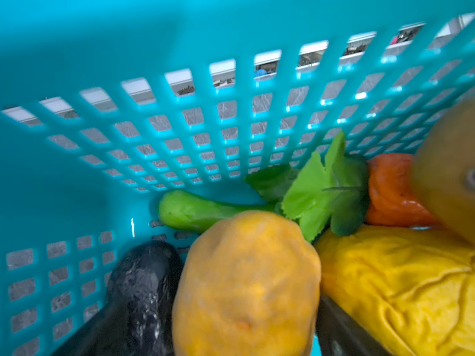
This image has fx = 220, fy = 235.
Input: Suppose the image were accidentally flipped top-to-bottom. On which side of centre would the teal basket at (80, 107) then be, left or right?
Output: left
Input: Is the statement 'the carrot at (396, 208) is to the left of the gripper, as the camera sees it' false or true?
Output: false
